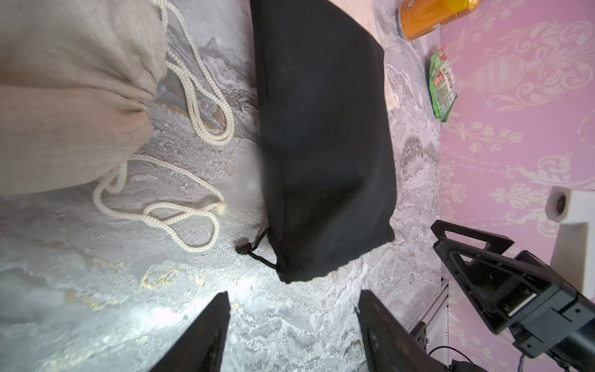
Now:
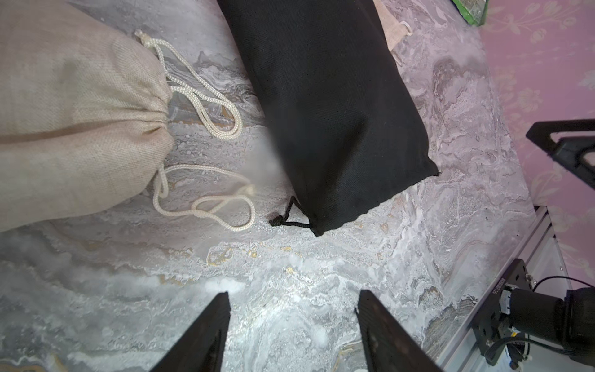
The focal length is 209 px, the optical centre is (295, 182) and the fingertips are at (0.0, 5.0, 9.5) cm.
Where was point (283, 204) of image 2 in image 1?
[249, 232]
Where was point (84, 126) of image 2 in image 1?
[31, 76]
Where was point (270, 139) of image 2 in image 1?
[257, 158]
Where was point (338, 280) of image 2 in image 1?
[281, 323]
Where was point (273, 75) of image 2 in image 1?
[286, 100]
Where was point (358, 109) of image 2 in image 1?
[358, 168]
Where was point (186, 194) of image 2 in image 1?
[141, 193]
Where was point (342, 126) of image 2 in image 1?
[339, 178]
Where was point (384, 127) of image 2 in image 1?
[372, 192]
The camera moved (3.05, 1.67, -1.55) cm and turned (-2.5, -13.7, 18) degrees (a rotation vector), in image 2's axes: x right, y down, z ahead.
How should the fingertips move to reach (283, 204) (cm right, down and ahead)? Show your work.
Match in image 1: (249, 232)
Lens distortion: small
Corrected for the turn = (249, 232) rotated by (2.5, 13.7, -18) degrees = (315, 226)
Parallax in x = 315 − 283 = 32 px
Pixels from centre = 315 − 295 = 20 px
Depth = (focal length × move right − pixels from centre × move ahead) ÷ parallax = (209 × 3.05 − 20 × (-1.55)) ÷ 32 = (637.45 − (-31)) ÷ 32 = 668.45 ÷ 32 = 20.9 cm
Right of the camera = (x − centre x) × depth ÷ focal length = (283 − 295) × 20.9 ÷ 209 = -1.2 cm
Down from the camera = (y − centre y) × depth ÷ focal length = (204 − 182) × 20.9 ÷ 209 = 2.2 cm
Offset = (right, down, depth) − fingertips = (-1.2, 2.2, 20.9) − (0.0, 5.0, 9.5) = (-1.2, -2.8, 11.4) cm
Between the fingers? no
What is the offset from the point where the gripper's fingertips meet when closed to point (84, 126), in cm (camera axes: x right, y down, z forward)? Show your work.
Match in image 1: (31, 76)
Lens distortion: small
Corrected for the turn = (31, 76) rotated by (2.5, 13.7, -18) degrees = (114, 152)
Parallax in x = 114 − 84 = 30 px
Pixels from centre = 114 − 295 = -181 px
Depth = (focal length × move right − pixels from centre × move ahead) ÷ parallax = (209 × 3.05 − (-181) × (-1.55)) ÷ 30 = (637.45 − 280.55) ÷ 30 = 356.9 ÷ 30 = 11.9 cm
Right of the camera ≈ -12.0 cm
Down from the camera ≈ -3.0 cm
Offset = (right, down, depth) − fingertips = (-12.0, -3.0, 11.9) − (0.0, 5.0, 9.5) = (-12.0, -8.0, 2.4) cm
Between the fingers? no
